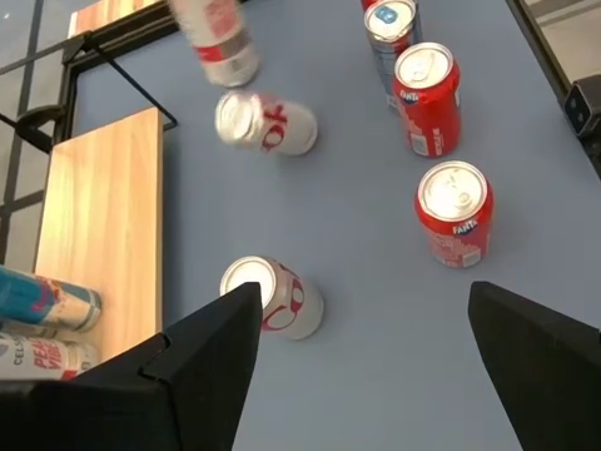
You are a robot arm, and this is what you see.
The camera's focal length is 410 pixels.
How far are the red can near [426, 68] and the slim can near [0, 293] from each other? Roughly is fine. 0.45 m.
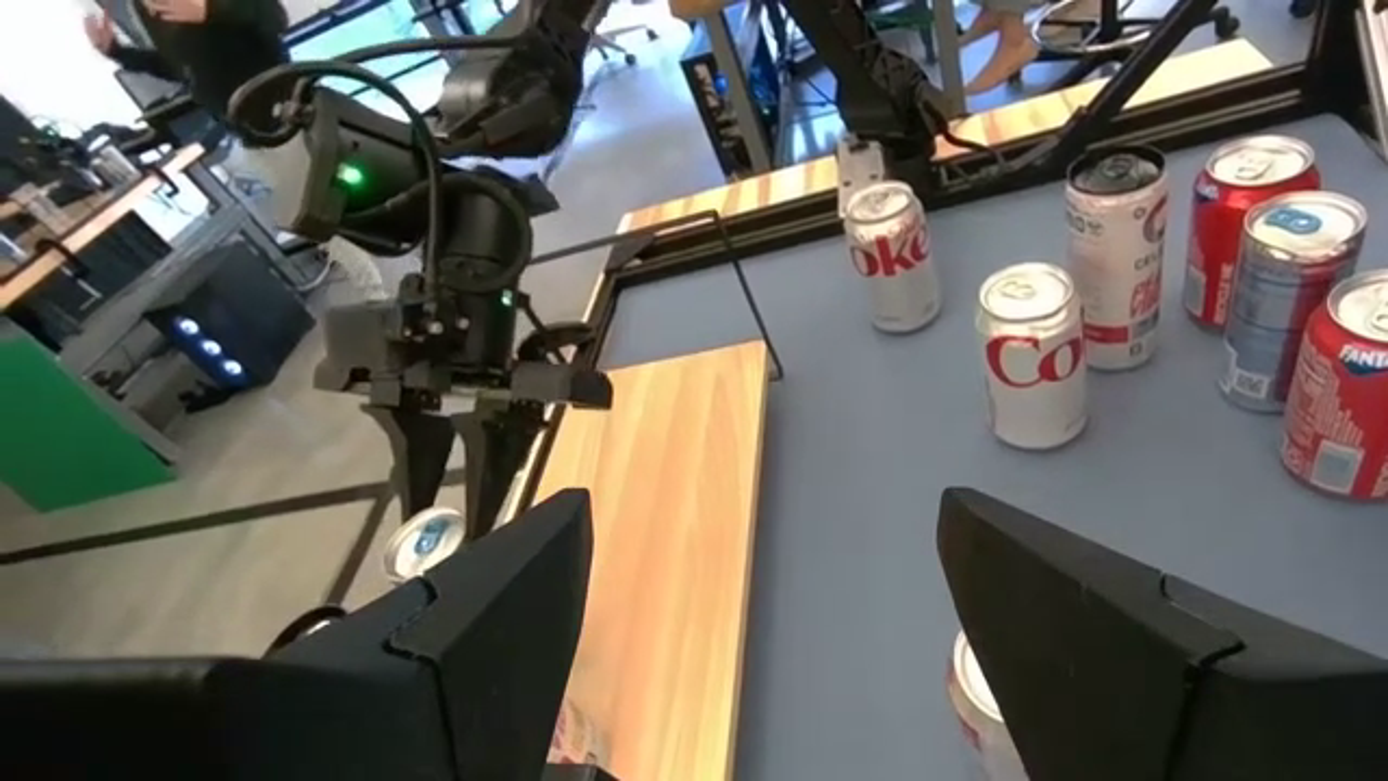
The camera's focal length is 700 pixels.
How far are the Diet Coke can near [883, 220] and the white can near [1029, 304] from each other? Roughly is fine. 0.17 m.
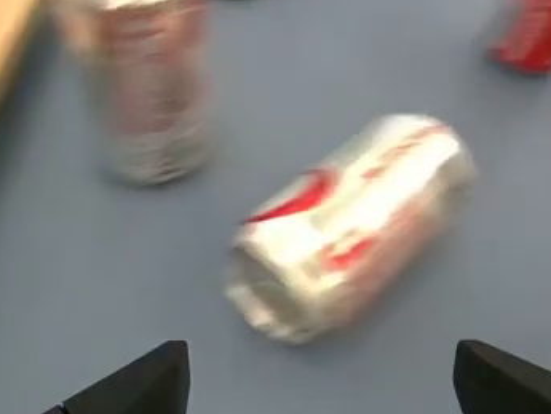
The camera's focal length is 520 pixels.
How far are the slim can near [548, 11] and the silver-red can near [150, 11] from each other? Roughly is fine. 0.29 m.
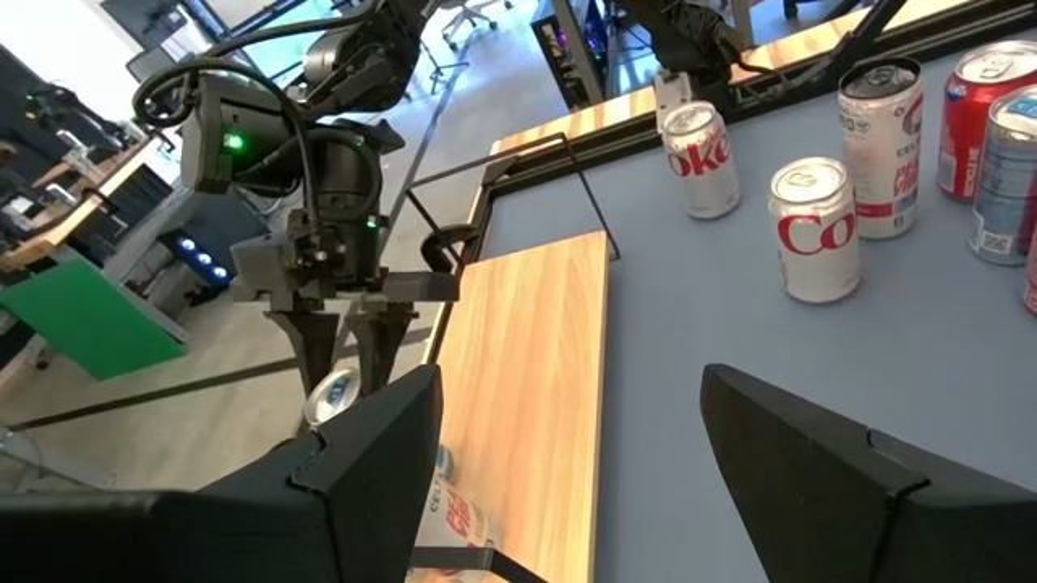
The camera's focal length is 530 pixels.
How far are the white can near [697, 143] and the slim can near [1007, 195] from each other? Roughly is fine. 0.26 m.
